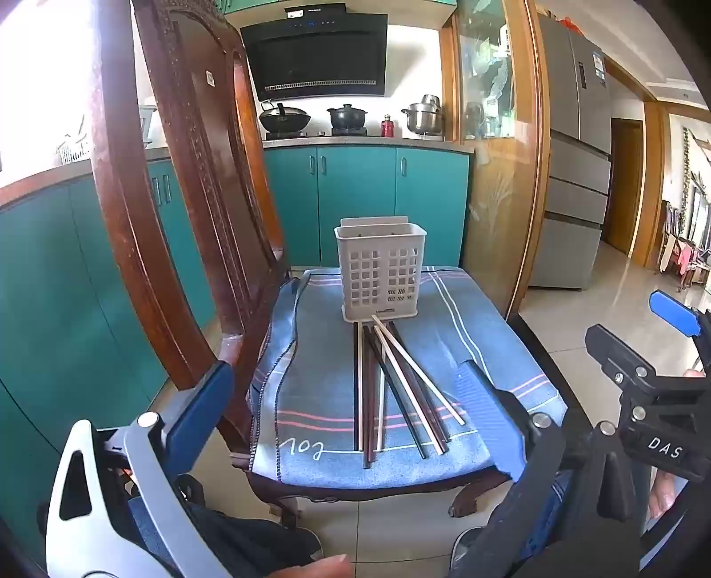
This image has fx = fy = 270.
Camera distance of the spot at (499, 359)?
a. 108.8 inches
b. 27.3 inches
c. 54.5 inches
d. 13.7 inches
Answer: d
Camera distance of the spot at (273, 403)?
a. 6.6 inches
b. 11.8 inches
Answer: b
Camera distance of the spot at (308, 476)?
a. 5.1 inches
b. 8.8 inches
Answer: b
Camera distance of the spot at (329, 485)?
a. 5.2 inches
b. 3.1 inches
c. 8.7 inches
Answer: c
